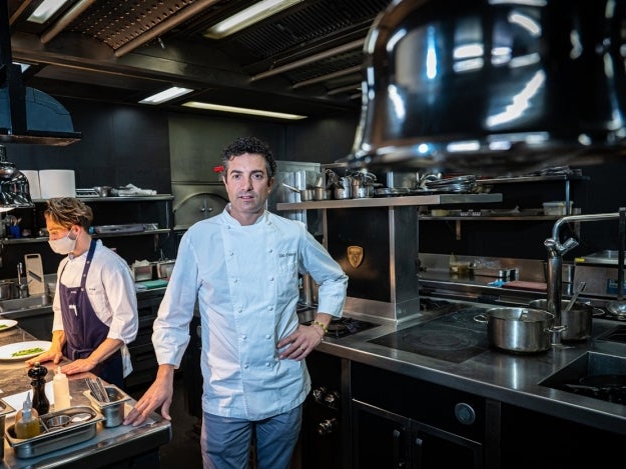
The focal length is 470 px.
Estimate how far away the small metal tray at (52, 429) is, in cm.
156.9
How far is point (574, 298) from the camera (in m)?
2.347
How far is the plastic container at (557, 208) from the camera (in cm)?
478.1
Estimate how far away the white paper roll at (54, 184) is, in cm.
485.2
